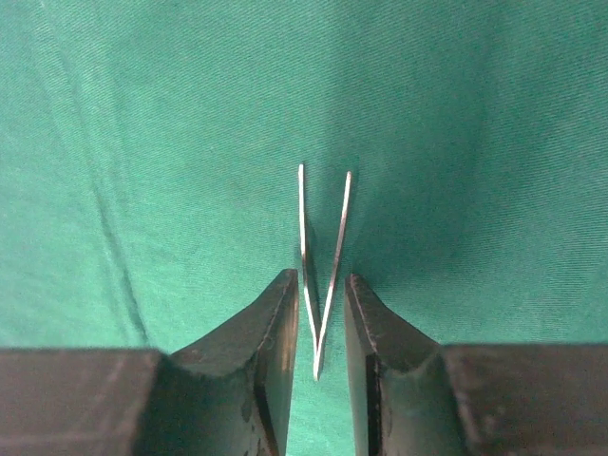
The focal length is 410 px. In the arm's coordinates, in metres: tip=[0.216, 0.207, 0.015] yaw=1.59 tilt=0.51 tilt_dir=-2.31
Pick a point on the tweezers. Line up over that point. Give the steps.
Tweezers: pixel (308, 271)
Going straight down, the gripper lands at: (322, 277)
Error right in the picture: about -0.005 m
Error up in the picture: about 0.004 m
Picture right, in the arm's axes = (cos(yaw), sin(yaw)) = (cos(1.59), sin(1.59)) = (-0.019, 1.000)
Picture up, in the arm's axes = (-sin(yaw), cos(yaw)) = (-1.000, -0.019)
Move = error right * picture right + error up * picture up = -0.005 * (-0.019, 1.000) + 0.004 * (-1.000, -0.019) = (-0.004, -0.005) m
New position = tip + move = (0.216, 0.207) + (-0.004, -0.005) = (0.212, 0.202) m
Distance to move = sqrt((-0.004)^2 + (-0.005)^2) = 0.006 m
Lined up before moving (within 0.02 m)? 0.006 < 0.02, so yes
